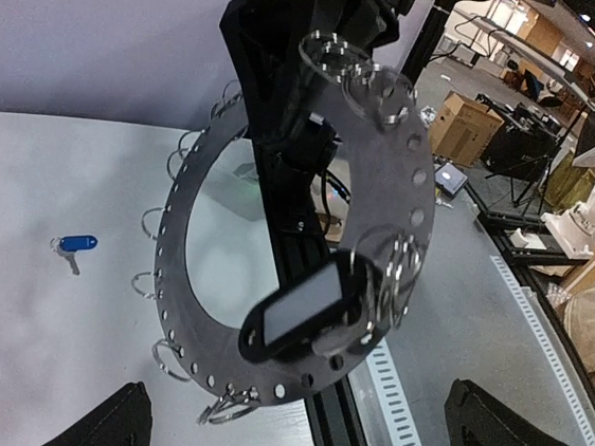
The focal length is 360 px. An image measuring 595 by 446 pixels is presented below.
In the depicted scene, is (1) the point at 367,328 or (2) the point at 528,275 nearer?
(1) the point at 367,328

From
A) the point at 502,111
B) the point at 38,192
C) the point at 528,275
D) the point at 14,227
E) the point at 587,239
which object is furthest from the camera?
the point at 502,111

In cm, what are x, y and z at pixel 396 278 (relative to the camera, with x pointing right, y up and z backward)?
(2.5, -1.4, -8.8)

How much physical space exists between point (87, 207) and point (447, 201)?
70.4 centimetres

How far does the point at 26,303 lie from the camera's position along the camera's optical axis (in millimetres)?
315

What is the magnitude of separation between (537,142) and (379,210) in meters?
3.751

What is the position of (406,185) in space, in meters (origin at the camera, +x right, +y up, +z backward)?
(0.029, 0.010, -0.094)

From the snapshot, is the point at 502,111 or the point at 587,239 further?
the point at 502,111

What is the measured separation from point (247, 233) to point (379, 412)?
294mm

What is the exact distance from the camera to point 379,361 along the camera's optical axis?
0.420 metres

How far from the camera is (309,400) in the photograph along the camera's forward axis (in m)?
0.360

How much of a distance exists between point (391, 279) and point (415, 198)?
22mm

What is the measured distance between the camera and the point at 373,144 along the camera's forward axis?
104 mm

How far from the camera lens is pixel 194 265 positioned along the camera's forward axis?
43.7 centimetres

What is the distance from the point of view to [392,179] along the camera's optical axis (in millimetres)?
97

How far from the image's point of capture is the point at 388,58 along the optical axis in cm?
68.1

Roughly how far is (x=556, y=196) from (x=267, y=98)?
3869 millimetres

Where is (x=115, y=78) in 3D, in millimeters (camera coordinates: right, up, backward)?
(-337, 268, -583)

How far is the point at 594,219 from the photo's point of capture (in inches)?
28.77

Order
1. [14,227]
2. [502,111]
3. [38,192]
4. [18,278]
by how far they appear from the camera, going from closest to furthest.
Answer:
[18,278] < [14,227] < [38,192] < [502,111]

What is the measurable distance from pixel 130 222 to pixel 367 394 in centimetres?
36.7

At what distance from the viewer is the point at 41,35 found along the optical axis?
480 mm

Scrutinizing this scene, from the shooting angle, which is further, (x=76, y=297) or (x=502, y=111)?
(x=502, y=111)
